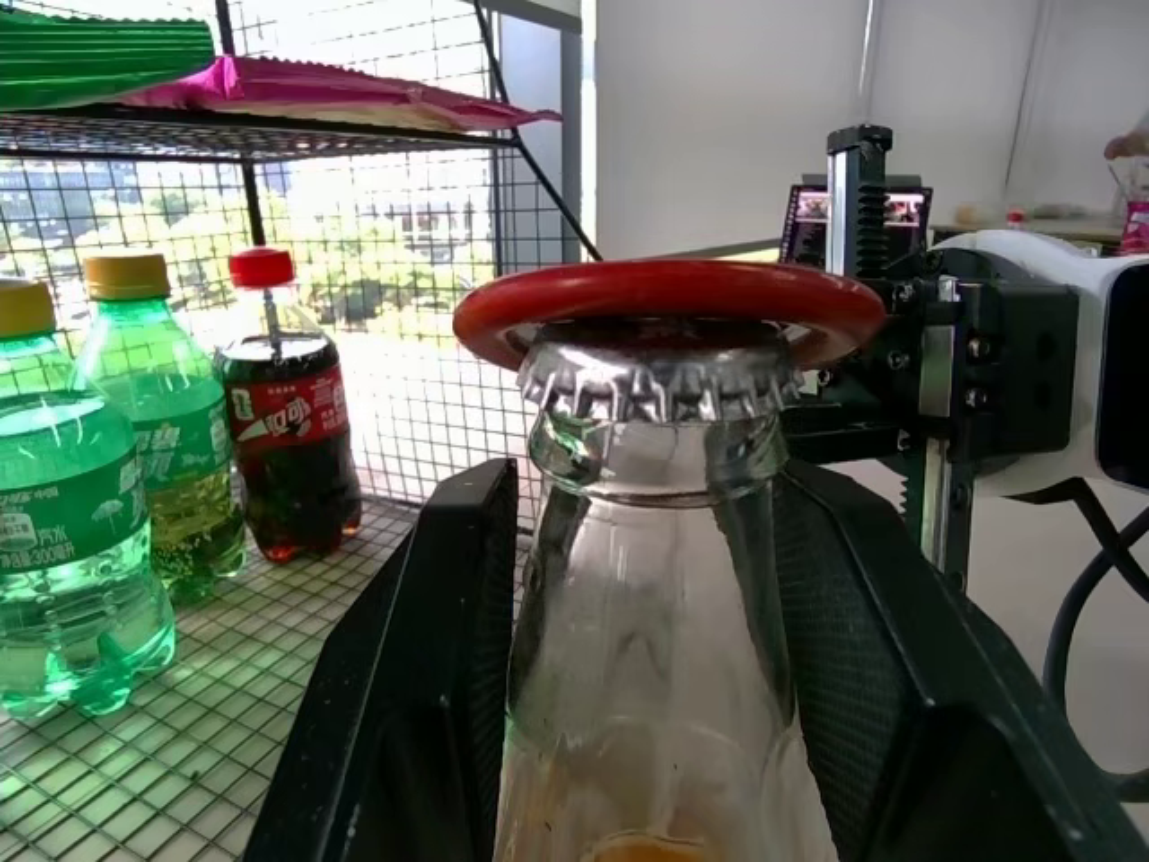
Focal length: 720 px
- A hand reaching in from which edge of the photo is more likely to knock the cap located at <126, 273>, right or left?
- left
- Which would need a smaller patch of clear table to be put down, the cap located at <126, 273> or the dark cola bottle located at <277, 369>?
- the cap
- To fill a windowsill from end to end, which would you need a greater number of, the cap located at <126, 273> or the dark cola bottle located at <277, 369>?
- the cap
